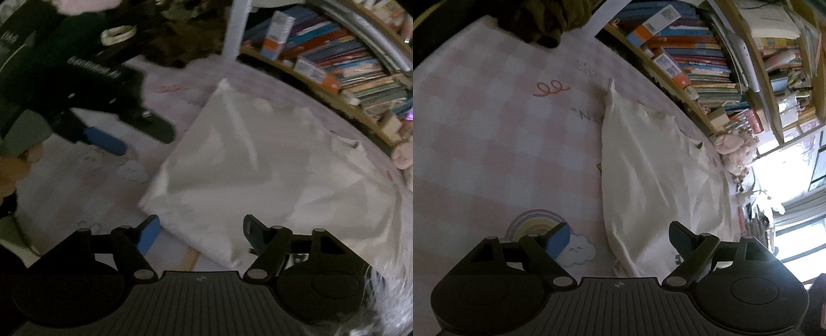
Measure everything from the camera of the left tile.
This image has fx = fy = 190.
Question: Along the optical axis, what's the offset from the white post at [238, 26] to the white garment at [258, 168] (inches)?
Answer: -5.0 inches

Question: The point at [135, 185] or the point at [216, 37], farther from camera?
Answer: the point at [216, 37]

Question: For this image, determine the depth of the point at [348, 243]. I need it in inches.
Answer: 8.2 inches

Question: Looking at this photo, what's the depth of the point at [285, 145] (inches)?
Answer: 11.5 inches

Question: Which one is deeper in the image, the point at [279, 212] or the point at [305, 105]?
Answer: the point at [305, 105]

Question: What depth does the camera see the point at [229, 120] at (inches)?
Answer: 12.0 inches

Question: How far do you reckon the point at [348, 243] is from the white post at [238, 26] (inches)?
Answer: 20.6 inches

